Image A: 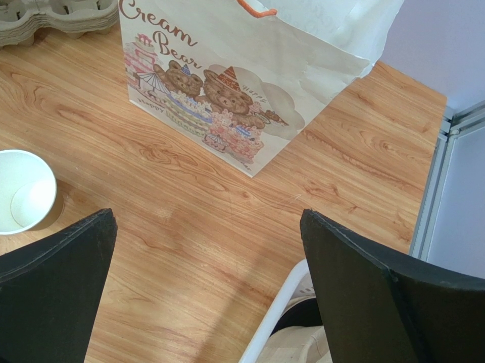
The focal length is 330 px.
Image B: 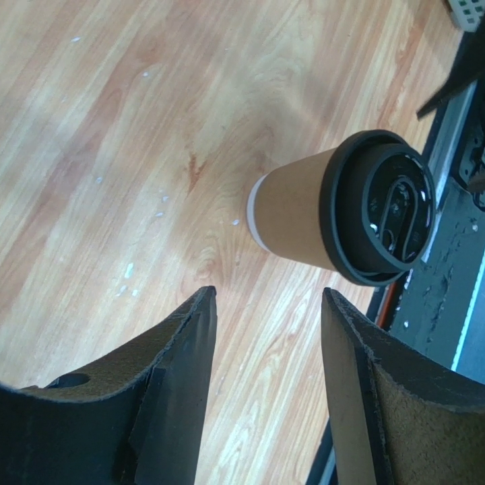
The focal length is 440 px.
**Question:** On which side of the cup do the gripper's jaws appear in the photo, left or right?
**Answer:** Left.

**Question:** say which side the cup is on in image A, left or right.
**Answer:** Left.

